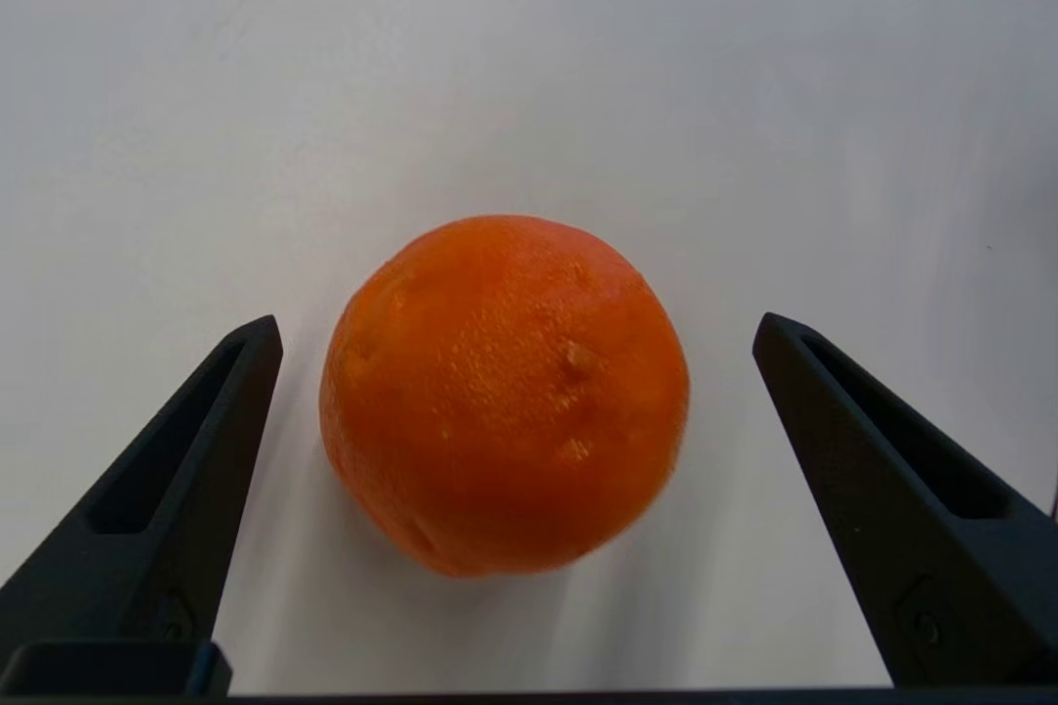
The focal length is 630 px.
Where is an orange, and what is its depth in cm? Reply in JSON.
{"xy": [505, 391], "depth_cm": 10.3}
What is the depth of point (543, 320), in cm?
10.6
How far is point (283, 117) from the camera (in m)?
0.173
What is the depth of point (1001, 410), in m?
0.218
